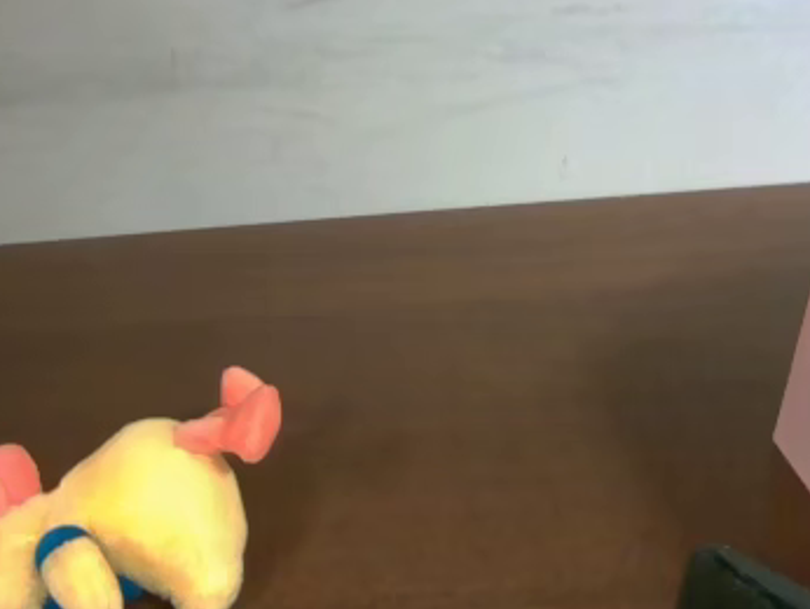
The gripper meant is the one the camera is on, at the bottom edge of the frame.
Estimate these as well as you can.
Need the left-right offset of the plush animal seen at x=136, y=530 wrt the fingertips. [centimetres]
Close to 7.0 centimetres left.
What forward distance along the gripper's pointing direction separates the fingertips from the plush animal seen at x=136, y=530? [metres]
About 0.152 metres.
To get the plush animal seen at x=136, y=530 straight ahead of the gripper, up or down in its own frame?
Move the gripper down.
